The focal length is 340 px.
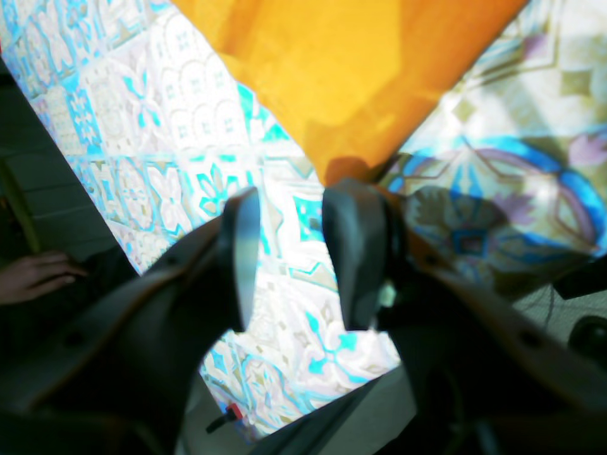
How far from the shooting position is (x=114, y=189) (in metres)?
0.435

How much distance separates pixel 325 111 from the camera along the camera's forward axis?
0.163 meters

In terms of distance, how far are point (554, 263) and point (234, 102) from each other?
19.1cm

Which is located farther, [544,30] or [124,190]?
[124,190]

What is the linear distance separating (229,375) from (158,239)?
0.552ft

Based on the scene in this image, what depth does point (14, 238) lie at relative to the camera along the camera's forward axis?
6.110 ft

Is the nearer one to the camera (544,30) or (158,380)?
(158,380)

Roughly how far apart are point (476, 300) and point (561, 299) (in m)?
0.952

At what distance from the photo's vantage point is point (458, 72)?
123mm

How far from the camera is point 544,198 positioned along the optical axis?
0.118 meters

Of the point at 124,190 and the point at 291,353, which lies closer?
the point at 291,353

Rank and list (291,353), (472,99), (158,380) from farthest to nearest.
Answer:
(291,353) → (472,99) → (158,380)

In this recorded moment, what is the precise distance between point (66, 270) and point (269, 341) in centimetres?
68.5

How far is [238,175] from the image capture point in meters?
0.243

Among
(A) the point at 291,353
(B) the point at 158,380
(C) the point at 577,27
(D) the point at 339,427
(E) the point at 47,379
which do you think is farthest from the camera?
(D) the point at 339,427

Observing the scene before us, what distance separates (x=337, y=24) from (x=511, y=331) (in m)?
0.137

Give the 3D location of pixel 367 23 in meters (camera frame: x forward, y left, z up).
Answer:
(0.136, -0.026, 0.081)

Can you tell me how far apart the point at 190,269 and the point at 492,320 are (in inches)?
2.64

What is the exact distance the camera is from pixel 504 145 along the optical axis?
12.2 centimetres

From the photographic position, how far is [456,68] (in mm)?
122

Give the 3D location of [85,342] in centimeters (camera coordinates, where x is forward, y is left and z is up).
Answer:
(6.2, 3.9, -2.1)

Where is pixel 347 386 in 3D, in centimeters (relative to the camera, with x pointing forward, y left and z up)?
(23.0, -3.0, -10.8)

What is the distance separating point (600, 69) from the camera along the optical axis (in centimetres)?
9.9
